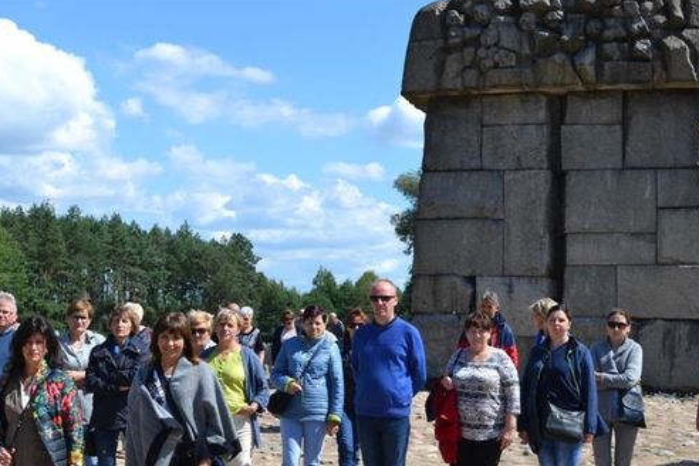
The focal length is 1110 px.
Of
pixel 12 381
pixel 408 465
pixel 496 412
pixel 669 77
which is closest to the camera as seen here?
pixel 12 381

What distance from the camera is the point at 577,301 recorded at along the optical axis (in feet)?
58.9

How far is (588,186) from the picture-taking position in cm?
1808

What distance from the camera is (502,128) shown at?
18.5m

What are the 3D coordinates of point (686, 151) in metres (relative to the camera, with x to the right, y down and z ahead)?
(5.30, -1.28, 17.81)

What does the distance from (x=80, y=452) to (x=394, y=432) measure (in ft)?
8.60

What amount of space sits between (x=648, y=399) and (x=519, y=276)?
9.23 ft

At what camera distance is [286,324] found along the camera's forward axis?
15.6m

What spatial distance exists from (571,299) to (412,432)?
5.17m

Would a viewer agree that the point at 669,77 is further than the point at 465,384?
Yes

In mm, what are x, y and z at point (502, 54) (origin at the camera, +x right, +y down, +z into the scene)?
(2467, -2888, 18175)

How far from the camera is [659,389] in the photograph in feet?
57.5

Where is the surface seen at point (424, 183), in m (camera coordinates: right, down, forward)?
(1.26, -0.83, 18.86)

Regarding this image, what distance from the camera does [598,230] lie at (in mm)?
17963

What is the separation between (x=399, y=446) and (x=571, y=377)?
1.42 meters

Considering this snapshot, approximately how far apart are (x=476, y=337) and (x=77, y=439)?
331cm

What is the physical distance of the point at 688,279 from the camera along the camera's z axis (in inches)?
689

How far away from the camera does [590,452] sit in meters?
12.8

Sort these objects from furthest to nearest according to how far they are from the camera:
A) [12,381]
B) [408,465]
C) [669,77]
[669,77] → [408,465] → [12,381]

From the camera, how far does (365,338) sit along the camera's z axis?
27.1 ft

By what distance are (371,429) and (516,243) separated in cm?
1060

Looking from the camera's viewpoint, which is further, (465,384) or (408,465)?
(408,465)

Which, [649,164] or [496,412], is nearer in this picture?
[496,412]
